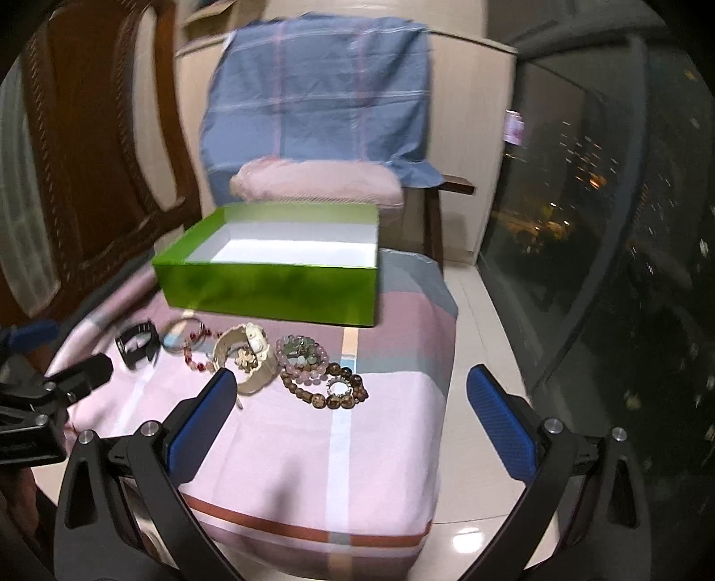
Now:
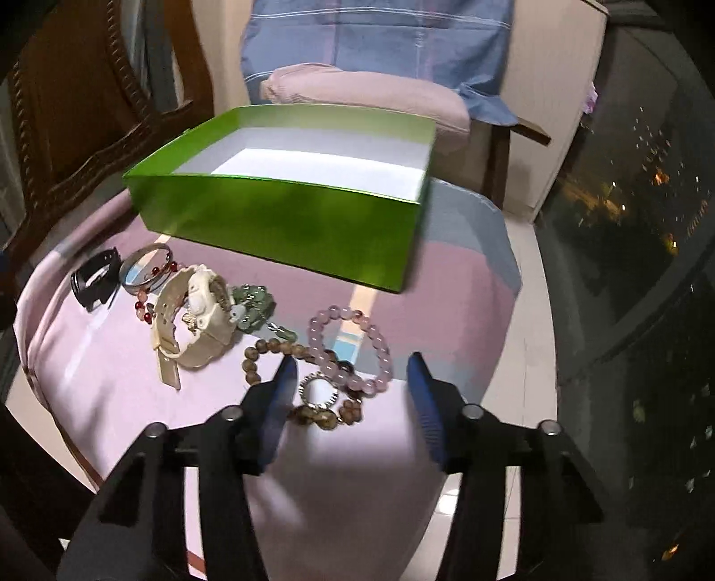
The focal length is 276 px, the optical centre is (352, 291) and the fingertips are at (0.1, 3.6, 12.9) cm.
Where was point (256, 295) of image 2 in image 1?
[281, 341]
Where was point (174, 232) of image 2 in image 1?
[197, 307]
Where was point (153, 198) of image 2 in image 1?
[172, 281]
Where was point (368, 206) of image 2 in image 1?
[341, 274]
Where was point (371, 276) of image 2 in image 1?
[352, 320]
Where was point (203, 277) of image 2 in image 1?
[256, 328]
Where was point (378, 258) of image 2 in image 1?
[355, 307]
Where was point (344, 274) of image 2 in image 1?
[334, 321]
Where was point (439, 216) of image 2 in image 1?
[390, 274]
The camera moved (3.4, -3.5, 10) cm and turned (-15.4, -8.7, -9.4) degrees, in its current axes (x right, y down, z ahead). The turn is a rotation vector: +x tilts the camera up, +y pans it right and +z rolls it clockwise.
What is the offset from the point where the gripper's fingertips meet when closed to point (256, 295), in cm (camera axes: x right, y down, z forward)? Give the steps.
Same point in image 1: (281, 341)
Lens distortion: small
Without the rotation = (281, 341) rotated by (15.4, 8.7, 9.4) degrees = (324, 258)
Disparity in x = 324 - 256 = 68 px
Pixels from centre = 324 - 352 = -28 px
Depth = (focal length * move right - pixels from centre * move ahead) / disparity = (276 * 3.4 - (-28) * 10) / 68 = (938.4 - (-280)) / 68 = 1218.4 / 68 = 17.9 cm
Right of the camera ~ -6.5 cm
Down from the camera ~ 0.3 cm
From the fingertips = (right, down, depth) - fingertips = (-6.5, 0.3, 17.9) - (0.1, 3.6, 12.9) = (-6.6, -3.3, 5.0) cm
Would closing now pinch that exact spot? no
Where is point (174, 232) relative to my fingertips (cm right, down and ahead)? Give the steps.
Same point in image 1: (197, 307)
Lens distortion: too large to triangulate
Estimated depth ~ 22.2 cm
Right of the camera ~ -17.2 cm
Down from the camera ~ -5.7 cm
From the fingertips = (right, down, depth) - fingertips = (-17.2, -5.7, 22.2) - (0.1, 3.6, 12.9) = (-17.3, -9.3, 9.3) cm
Would closing now pinch that exact spot? no
